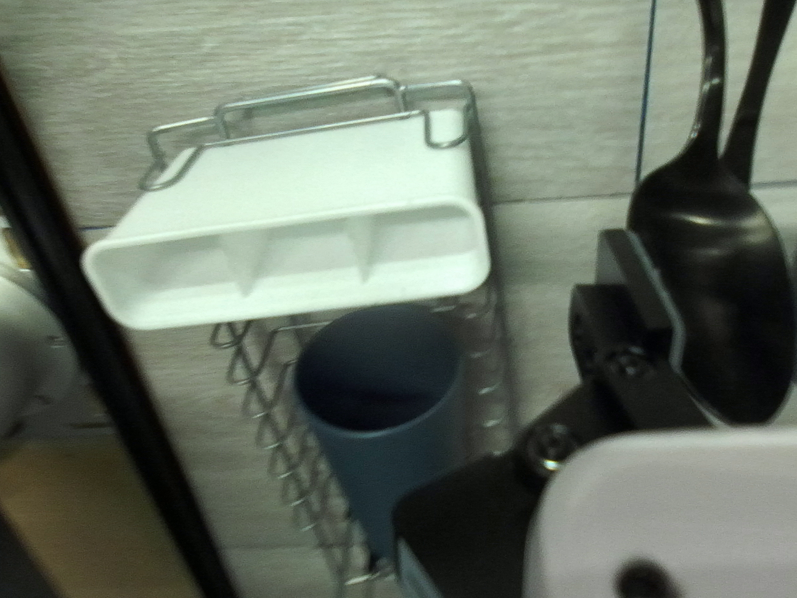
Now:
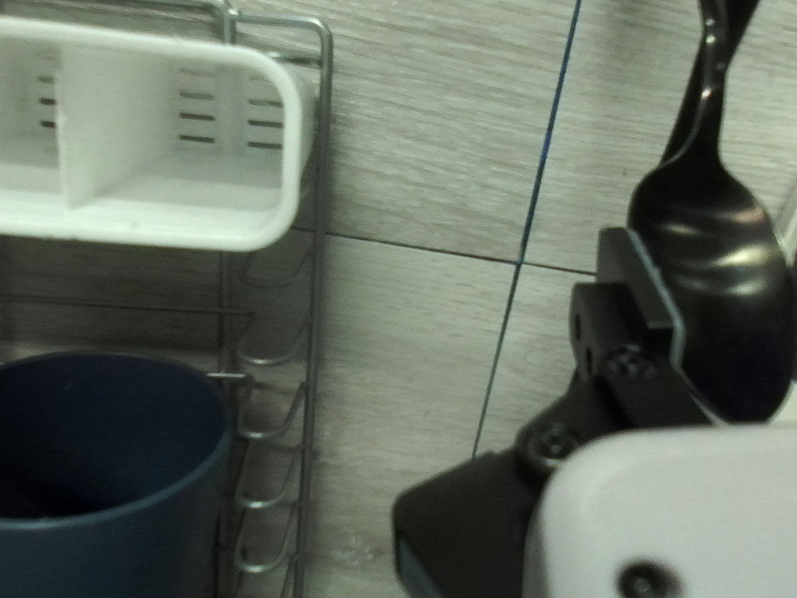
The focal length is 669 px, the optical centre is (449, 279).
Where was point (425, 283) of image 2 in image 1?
[567, 221]
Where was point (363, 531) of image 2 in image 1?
[551, 380]
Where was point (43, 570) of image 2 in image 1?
[390, 450]
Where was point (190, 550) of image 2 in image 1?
[456, 423]
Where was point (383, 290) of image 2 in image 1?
[538, 231]
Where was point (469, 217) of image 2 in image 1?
[592, 171]
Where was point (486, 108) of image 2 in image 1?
[592, 94]
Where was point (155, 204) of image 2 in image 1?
[408, 271]
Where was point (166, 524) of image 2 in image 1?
[443, 415]
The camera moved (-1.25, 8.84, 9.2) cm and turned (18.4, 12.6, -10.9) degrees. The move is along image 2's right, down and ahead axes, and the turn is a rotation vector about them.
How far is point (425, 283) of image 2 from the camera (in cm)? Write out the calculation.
Same point in image 1: (567, 221)
Lens distortion: small
Corrected for the turn = (567, 221) rotated by (-18.4, -12.6, 10.9) degrees = (408, 448)
Disparity in y = 448 − 283 = 165 px
Pixels from centre = 448 − 279 = 169 px
Depth = (focal length × move down − pixels from centre × move ahead) ÷ disparity = (669 × 8.84 − 169 × 9.2) ÷ 165 = (5913.96 − 1554.8) ÷ 165 = 4359.16 ÷ 165 = 26.4 cm
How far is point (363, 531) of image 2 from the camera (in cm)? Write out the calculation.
Same point in image 1: (551, 380)
Lens distortion: small
Corrected for the turn = (551, 380) rotated by (-18.4, -12.6, 10.9) degrees = (360, 623)
Disparity in y = 623 − 531 = 92 px
Pixels from centre = 623 − 279 = 344 px
Depth = (focal length × move down − pixels from centre × move ahead) ÷ disparity = (669 × 8.84 − 344 × 9.2) ÷ 92 = (5913.96 − 3164.8) ÷ 92 = 2749.16 ÷ 92 = 29.9 cm
